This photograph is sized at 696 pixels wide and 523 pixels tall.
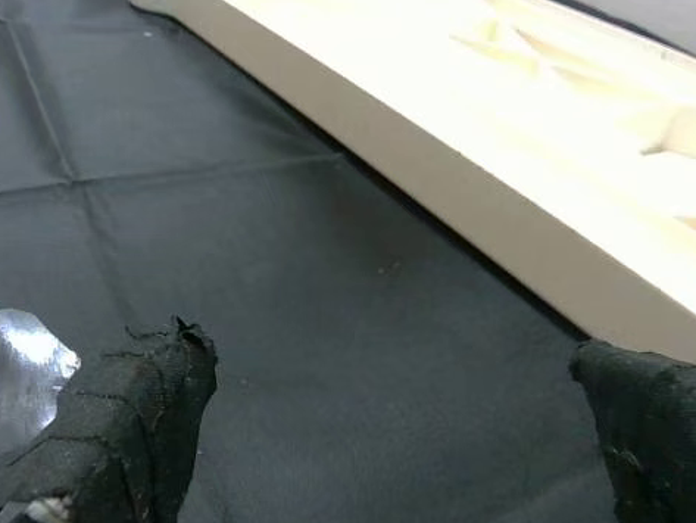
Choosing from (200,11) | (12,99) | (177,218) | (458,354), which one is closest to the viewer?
(458,354)

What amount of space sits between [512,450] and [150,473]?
12.5cm

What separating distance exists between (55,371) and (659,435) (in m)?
0.152

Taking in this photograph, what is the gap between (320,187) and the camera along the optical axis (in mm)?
281

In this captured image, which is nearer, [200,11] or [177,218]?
[177,218]

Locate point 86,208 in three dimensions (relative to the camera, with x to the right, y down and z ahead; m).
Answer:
(-0.101, -0.020, 0.235)

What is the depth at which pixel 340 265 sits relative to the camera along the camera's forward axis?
0.767 ft

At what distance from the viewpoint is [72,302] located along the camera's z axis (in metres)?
0.191

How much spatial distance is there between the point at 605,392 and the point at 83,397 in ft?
0.246

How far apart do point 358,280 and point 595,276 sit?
0.288ft

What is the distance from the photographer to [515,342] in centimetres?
21.3

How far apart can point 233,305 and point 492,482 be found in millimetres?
99

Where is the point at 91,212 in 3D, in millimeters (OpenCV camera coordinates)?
(-98, -18, 233)

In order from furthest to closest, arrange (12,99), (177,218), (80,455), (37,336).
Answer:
(12,99)
(177,218)
(37,336)
(80,455)

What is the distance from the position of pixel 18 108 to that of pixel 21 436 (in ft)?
0.653

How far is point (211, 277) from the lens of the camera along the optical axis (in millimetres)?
214

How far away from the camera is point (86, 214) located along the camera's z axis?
23.1 centimetres

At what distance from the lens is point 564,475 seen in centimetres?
16.7

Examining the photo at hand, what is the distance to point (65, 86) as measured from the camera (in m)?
0.323

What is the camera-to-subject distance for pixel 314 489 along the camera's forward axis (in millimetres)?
151

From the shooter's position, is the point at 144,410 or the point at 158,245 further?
the point at 158,245

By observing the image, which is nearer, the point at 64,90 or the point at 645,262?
the point at 645,262

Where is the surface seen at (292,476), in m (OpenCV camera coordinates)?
(-0.014, 0.055, 0.153)
